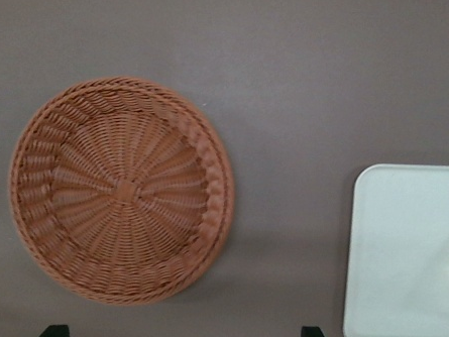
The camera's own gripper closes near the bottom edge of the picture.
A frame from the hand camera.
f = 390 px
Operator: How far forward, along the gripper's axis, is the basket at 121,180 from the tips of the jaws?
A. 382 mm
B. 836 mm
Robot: A
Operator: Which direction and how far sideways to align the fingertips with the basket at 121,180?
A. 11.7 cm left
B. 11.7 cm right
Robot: A
